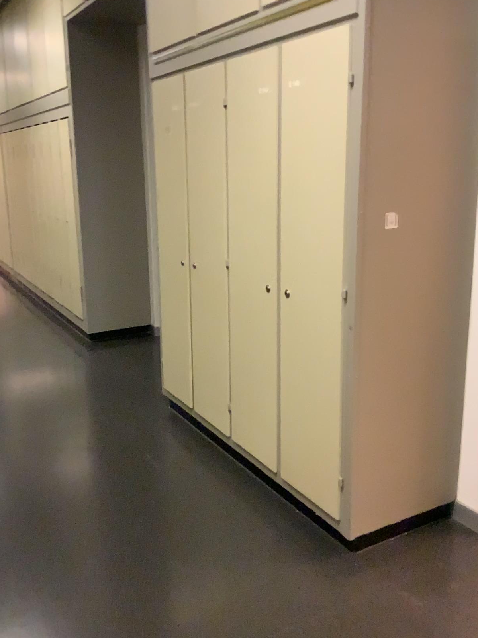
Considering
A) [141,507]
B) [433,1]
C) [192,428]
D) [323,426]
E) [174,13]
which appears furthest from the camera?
[192,428]

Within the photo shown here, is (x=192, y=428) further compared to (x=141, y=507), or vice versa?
(x=192, y=428)

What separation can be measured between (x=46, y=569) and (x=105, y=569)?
213 millimetres

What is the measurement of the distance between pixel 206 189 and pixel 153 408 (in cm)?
146

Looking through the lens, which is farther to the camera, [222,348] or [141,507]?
[222,348]

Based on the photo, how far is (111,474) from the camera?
2.96 meters

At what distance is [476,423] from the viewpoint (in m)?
2.48

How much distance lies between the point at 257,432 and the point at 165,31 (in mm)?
1928

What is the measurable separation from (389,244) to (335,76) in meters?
0.58

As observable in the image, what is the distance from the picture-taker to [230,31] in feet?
8.26

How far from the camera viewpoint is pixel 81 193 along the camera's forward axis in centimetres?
478

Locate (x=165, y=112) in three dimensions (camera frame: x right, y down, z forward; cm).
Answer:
(-36, -101, 306)

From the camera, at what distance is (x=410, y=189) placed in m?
2.13

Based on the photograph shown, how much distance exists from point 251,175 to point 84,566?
5.26 ft

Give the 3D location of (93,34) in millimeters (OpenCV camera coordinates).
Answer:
(-1074, -2101, 4570)

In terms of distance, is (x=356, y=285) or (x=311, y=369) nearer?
(x=356, y=285)

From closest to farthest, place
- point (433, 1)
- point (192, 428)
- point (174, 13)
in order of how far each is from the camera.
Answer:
point (433, 1) → point (174, 13) → point (192, 428)

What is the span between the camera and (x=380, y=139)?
2.02m

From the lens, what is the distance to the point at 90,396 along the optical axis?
3.91 metres

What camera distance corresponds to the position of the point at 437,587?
7.19ft

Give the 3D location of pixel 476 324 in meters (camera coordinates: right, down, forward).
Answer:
(0.88, 0.02, 2.38)

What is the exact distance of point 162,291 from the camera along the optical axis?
3.35 m

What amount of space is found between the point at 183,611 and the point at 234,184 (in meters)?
1.63
